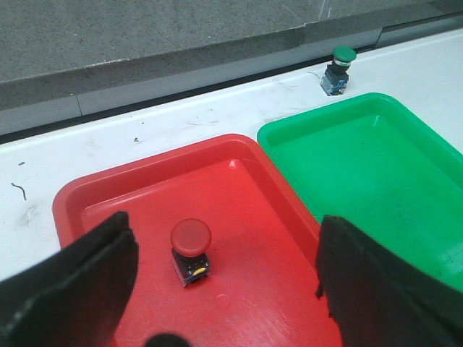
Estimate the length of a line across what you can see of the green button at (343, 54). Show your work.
Actual span ≈ 3.7 cm
Edges: (333, 54), (356, 54)
Span in the image = 356 - 333 = 23 px
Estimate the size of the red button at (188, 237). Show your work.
Actual span ≈ 3.6 cm
Edges: (171, 237), (210, 237)
Span in the image = 210 - 171 = 39 px
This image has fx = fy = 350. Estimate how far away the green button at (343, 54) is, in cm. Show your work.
Distance from the camera = focal length · actual span / span in the image = 350 · 3.7 / 23 = 56.3 cm
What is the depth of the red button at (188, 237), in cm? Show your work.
Distance from the camera = focal length · actual span / span in the image = 350 · 3.6 / 39 = 32.3 cm
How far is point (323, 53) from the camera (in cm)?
68.5
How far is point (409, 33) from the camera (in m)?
0.77
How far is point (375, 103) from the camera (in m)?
0.58
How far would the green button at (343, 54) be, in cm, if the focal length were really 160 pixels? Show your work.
Distance from the camera = focal length · actual span / span in the image = 160 · 3.7 / 23 = 25.7 cm
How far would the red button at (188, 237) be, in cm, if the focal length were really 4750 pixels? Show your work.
Distance from the camera = focal length · actual span / span in the image = 4750 · 3.6 / 39 = 438.5 cm
